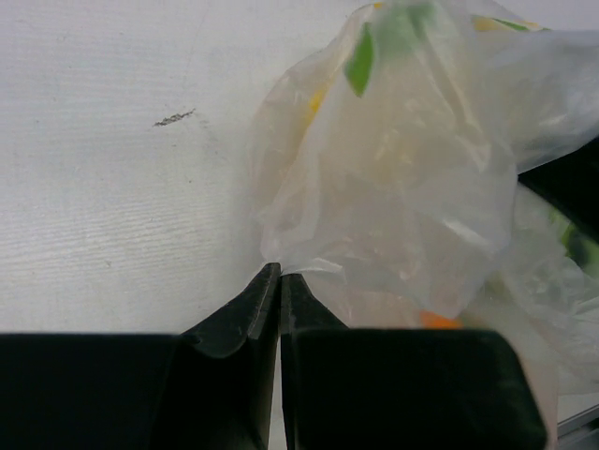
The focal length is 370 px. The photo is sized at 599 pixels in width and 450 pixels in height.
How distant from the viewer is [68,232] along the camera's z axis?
21.1 centimetres

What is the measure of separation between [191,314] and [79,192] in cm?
9.9

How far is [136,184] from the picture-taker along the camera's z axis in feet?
0.75

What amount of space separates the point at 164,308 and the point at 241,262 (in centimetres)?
5.6

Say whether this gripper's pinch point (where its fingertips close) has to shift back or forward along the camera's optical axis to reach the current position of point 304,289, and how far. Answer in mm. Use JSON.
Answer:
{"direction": "back", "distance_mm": 32}

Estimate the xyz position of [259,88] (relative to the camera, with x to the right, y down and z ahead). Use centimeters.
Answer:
(-2.7, -10.5, 27.0)

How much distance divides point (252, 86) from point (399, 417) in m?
0.27

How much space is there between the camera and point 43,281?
20.2cm

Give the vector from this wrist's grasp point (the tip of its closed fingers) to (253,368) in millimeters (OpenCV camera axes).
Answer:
(-5, 15, -64)

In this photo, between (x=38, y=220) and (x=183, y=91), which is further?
(x=183, y=91)

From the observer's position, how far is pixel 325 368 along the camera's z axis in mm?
31

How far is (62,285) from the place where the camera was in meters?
0.20

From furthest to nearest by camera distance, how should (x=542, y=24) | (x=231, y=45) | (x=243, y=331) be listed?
(x=542, y=24)
(x=231, y=45)
(x=243, y=331)

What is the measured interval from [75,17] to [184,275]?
0.18m

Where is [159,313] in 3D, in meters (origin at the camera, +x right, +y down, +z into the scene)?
(-0.083, 0.050, 0.220)

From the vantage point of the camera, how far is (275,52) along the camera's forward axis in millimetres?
280

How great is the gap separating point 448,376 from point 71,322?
0.23 m

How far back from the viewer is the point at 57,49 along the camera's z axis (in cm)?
22.6

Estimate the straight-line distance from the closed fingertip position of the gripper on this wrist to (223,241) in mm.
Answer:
102

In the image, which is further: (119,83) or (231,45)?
(231,45)

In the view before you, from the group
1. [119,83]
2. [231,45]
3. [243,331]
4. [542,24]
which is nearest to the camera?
[243,331]

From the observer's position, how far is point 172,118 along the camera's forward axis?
0.24 m

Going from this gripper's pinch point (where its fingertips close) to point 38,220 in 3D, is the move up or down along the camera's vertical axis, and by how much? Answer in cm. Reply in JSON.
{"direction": "up", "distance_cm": 2.3}

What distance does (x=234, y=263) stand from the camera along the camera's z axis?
0.791 feet

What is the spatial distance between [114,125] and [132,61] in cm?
4.7

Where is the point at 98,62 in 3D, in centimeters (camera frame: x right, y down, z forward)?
(-12.8, -10.9, 23.4)

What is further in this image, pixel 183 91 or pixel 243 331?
pixel 183 91
